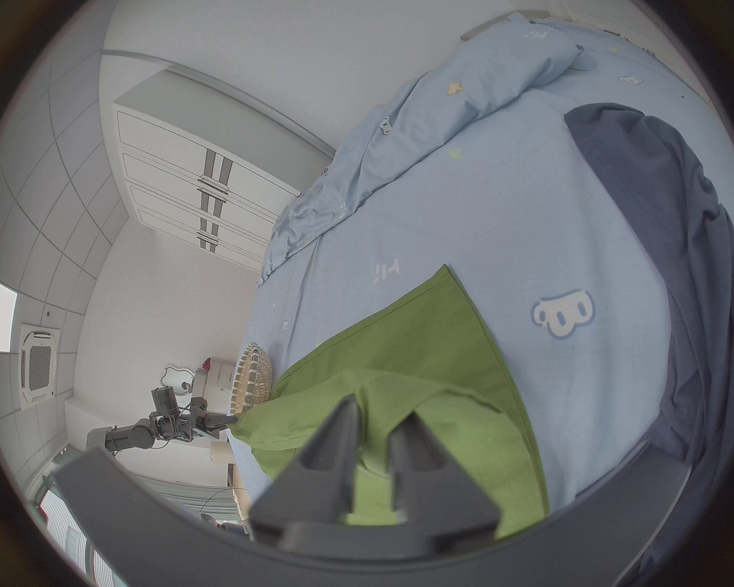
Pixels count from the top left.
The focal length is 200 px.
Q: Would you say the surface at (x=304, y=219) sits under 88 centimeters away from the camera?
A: Yes.
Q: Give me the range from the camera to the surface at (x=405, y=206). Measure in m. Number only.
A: 0.319
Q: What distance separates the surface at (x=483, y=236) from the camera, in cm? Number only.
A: 19.4
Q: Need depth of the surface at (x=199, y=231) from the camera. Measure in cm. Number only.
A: 154.4
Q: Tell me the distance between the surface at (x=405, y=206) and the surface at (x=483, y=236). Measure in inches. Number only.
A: 6.5
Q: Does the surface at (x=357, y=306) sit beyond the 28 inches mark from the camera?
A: No.
